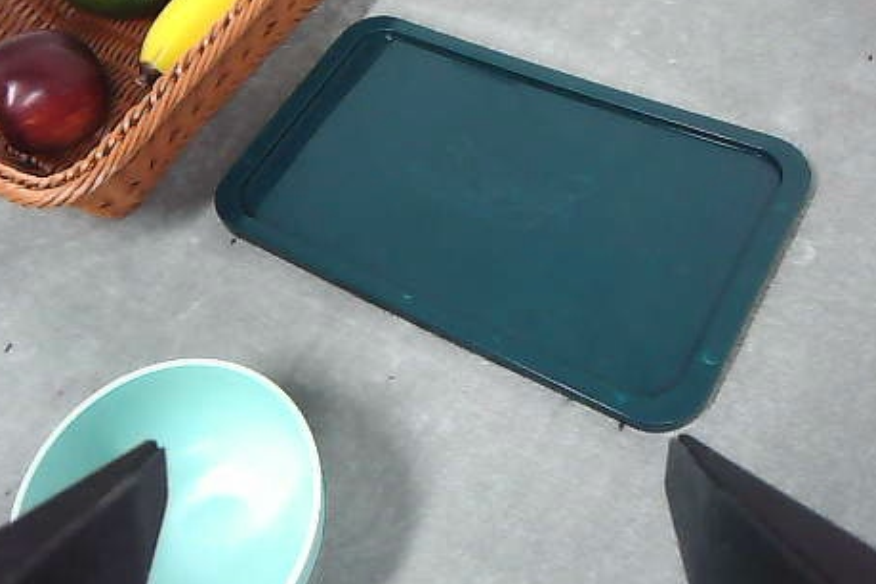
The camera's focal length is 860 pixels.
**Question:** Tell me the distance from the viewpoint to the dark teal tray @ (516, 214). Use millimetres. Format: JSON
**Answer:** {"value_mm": 422}

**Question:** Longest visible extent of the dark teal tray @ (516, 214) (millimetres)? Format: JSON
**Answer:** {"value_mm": 271}

